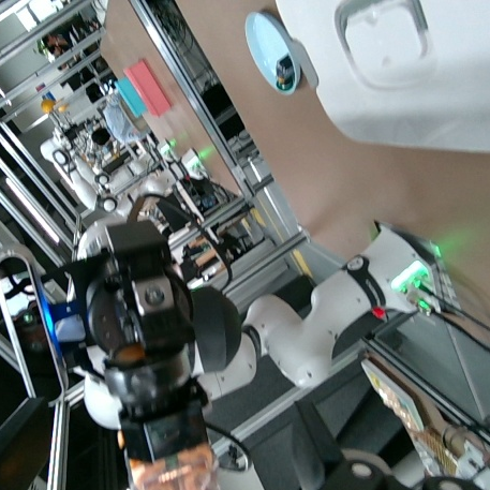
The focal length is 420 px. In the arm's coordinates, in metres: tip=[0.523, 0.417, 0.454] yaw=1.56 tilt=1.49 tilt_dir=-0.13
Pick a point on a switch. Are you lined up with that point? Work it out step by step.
Switch: pixel (169, 464)
Spot straight below the gripper: (174, 410)
Gap right in the picture: about 0.015 m
Gap up in the picture: about 0.002 m
Picture right, in the arm's axes = (cos(yaw), sin(yaw)) = (cos(1.56), sin(1.56)) = (0.011, 1.000)
Picture up, in the arm's axes = (-sin(yaw), cos(yaw)) = (-1.000, 0.011)
Move = gap right * picture right + gap up * picture up = 0.015 * (0.011, 1.000) + 0.002 * (-1.000, 0.011) = (-0.002, 0.015) m
Goal = tip + move = (0.523, 0.417) + (-0.002, 0.015) = (0.521, 0.432) m
Length of the move = sqrt((-0.002)^2 + 0.015^2) = 0.015 m
Lined up (within 0.02 m)? 0.015 < 0.02, so yes
